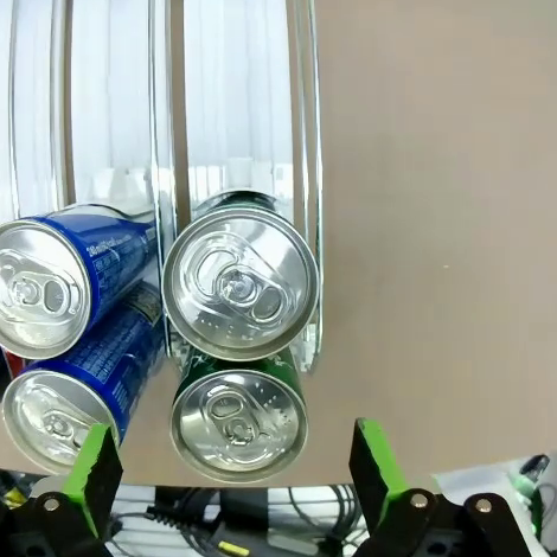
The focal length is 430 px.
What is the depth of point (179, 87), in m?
0.245
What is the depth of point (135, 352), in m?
0.196
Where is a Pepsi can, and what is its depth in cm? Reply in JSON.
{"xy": [50, 273], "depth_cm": 13.9}
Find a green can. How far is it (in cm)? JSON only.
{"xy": [239, 415], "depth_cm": 15.1}
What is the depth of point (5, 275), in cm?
14.0
